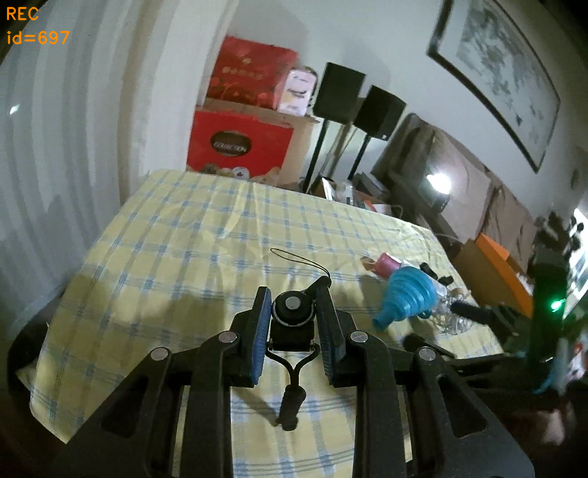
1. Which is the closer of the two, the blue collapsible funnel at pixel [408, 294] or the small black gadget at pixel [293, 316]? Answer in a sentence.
The small black gadget is nearer the lens.
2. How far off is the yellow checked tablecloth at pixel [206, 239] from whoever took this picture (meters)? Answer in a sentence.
The depth is 0.24 metres.
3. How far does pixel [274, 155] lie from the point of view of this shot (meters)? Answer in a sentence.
It's about 0.61 metres away.
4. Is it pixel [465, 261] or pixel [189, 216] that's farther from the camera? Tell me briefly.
Farther: pixel [465, 261]
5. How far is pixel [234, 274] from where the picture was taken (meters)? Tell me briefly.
Looks like 0.21 metres.
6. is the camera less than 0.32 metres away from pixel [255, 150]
No.
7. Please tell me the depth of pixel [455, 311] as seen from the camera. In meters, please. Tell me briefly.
Maybe 0.20 metres.
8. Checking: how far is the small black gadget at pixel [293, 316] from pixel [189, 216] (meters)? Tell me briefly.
Roughly 0.21 metres in a straight line.
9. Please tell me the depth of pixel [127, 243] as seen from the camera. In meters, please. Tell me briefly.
Close to 0.19 metres.
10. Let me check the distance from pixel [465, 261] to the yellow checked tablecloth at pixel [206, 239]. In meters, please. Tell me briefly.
About 0.50 metres, straight-line.
